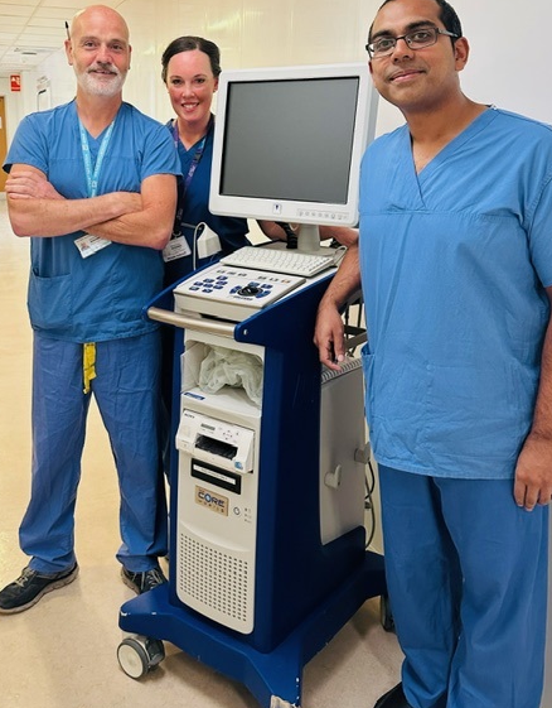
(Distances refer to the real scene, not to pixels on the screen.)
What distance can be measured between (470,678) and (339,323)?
0.79 metres

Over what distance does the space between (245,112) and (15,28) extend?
722cm

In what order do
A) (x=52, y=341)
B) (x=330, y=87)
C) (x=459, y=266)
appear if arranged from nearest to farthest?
(x=459, y=266)
(x=330, y=87)
(x=52, y=341)

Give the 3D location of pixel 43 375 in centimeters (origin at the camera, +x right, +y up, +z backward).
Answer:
(-65, -6, -204)

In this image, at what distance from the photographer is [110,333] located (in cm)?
197

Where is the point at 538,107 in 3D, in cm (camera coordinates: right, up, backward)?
(56, 53, -158)

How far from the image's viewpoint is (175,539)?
1.90m

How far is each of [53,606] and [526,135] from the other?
183cm

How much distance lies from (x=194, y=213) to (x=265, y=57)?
1.47 metres

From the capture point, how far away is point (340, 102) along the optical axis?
164 centimetres

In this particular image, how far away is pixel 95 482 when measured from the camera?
296 centimetres

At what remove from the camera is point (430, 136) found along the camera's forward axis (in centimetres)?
141

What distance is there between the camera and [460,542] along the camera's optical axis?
1.50m

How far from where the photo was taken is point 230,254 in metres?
1.98

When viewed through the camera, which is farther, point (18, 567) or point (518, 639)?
point (18, 567)

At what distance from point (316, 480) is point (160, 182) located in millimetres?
853

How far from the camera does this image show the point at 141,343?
6.63ft

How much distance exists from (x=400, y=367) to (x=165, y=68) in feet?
4.05

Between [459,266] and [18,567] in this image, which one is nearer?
[459,266]

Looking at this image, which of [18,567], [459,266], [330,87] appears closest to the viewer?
[459,266]

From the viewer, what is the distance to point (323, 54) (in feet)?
8.68

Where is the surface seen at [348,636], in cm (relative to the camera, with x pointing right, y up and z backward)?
(21, -81, -212)
